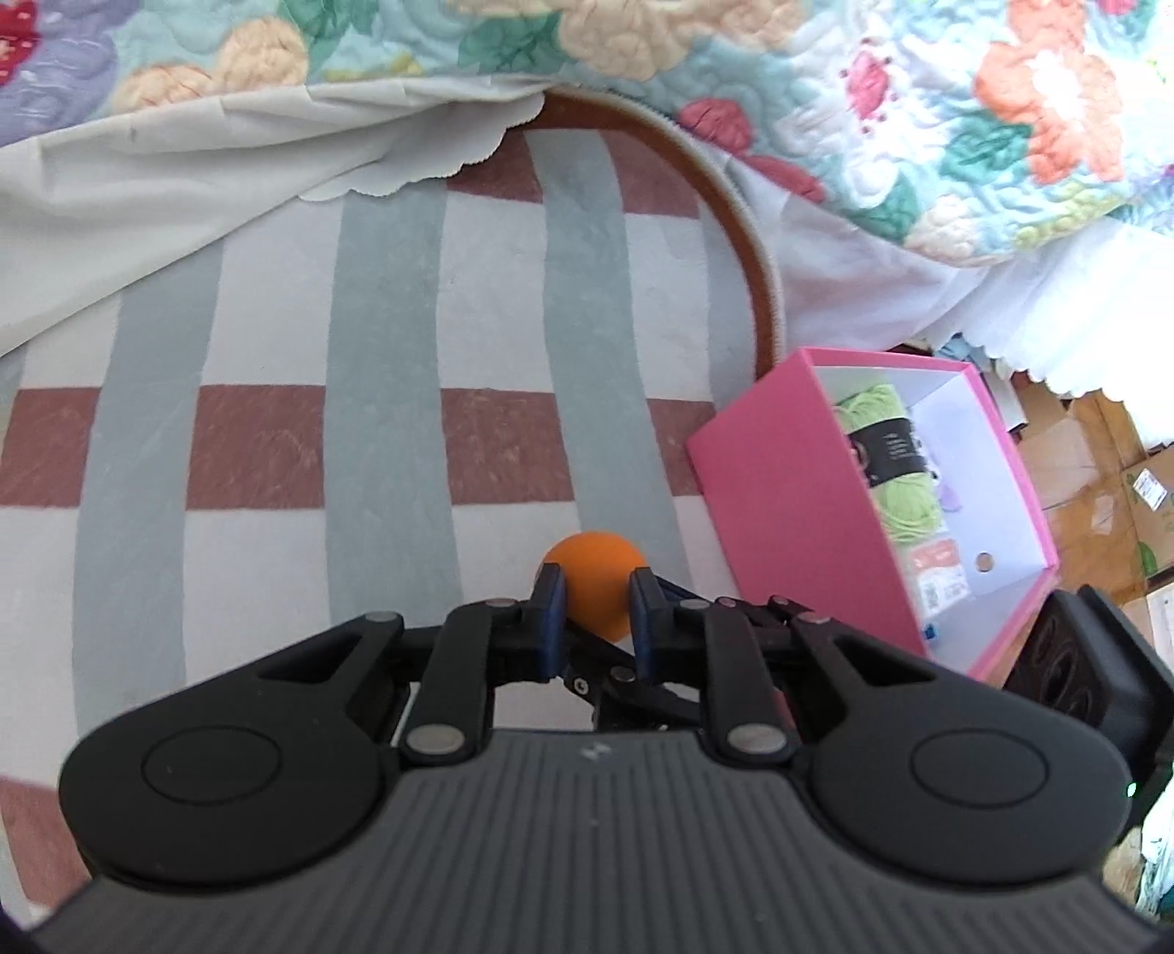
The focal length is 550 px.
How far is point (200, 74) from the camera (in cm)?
16.3
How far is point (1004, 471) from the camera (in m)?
0.38
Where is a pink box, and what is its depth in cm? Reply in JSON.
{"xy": [784, 488], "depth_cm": 27.2}
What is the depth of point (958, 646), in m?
0.29
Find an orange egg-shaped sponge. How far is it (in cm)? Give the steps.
Pixel: (596, 561)
Edge pixels: (579, 624), (603, 532)
Size in the image = √((603 − 579)² + (624 − 532)²) = 95 px
Real size ≈ 2.9 cm
Distance from the camera = focal length × real size / size in the image = 550 × 2.9 / 95 = 16.8 cm
